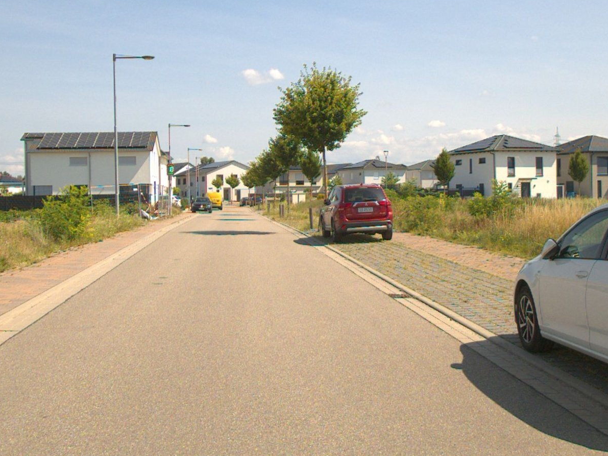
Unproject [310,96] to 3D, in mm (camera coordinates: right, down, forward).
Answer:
(238, -4651, 30339)

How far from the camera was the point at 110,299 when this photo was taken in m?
11.9

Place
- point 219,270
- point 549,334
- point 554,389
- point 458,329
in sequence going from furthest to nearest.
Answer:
point 219,270 → point 458,329 → point 549,334 → point 554,389

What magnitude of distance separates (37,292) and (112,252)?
26.8ft

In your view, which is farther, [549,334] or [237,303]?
[237,303]

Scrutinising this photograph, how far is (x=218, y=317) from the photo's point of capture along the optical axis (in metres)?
10.2

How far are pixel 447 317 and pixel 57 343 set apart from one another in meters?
4.78

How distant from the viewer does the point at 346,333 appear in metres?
9.14

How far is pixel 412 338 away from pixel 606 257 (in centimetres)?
270

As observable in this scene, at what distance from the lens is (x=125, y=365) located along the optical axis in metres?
7.33

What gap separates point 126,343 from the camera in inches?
331

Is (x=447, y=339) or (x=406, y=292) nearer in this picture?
(x=447, y=339)

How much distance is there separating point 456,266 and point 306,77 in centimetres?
1618

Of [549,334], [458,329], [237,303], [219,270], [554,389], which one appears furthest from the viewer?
[219,270]

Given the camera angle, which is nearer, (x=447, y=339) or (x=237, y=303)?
(x=447, y=339)

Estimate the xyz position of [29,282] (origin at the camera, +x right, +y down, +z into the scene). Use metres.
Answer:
(-4.68, 0.88, 14.00)

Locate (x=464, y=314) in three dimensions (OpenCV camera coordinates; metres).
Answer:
(2.02, 1.04, 10.46)

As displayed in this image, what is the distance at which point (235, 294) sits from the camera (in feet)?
41.2

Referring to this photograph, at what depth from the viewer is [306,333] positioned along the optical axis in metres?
9.16

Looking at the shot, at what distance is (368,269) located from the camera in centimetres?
1668

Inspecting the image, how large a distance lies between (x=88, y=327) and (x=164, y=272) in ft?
20.5

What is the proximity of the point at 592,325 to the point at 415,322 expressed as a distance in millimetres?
3368

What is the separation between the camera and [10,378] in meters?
6.84
